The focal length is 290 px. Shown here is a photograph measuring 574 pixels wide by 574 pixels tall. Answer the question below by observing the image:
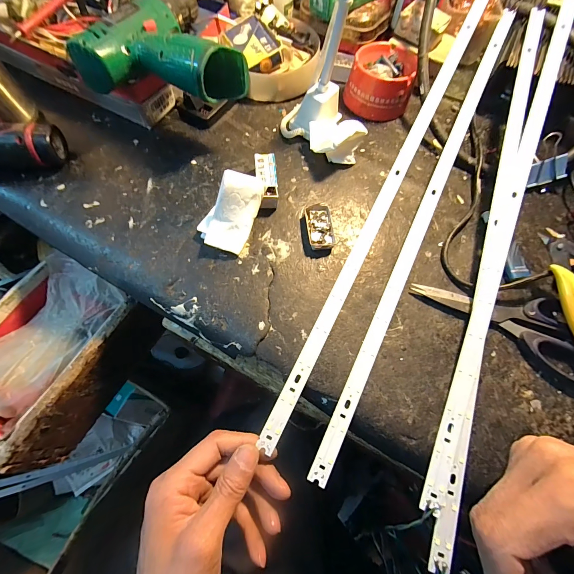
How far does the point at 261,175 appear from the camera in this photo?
0.298 meters

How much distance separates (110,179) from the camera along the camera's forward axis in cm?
31.6

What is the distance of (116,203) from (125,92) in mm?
122

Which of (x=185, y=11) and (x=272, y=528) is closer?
(x=272, y=528)

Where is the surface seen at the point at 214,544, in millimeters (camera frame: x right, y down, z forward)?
(-48, 170, 188)

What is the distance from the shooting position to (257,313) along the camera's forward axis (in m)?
0.261

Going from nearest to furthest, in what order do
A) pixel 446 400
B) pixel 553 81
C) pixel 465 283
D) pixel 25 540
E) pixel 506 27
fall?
pixel 446 400 < pixel 465 283 < pixel 553 81 < pixel 506 27 < pixel 25 540

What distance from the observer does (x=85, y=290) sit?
0.348 meters

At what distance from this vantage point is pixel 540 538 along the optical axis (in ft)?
0.457

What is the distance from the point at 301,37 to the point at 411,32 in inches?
5.54

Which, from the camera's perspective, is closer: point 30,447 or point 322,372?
point 322,372

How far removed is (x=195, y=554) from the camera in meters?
0.182

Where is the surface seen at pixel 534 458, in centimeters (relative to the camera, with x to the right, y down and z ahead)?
(14.4, 9.9, 16.5)

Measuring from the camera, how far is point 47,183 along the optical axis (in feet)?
1.021

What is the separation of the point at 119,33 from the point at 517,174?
0.414 meters

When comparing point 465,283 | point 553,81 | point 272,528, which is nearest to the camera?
point 272,528

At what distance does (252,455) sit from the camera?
0.731ft

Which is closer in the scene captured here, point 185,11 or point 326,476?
point 326,476

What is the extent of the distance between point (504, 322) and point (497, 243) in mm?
75

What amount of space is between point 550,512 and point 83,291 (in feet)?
1.453

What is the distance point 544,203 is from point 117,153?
1.646ft

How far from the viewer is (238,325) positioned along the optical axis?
25.8cm

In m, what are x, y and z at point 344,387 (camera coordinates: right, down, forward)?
(0.049, 0.086, 0.243)
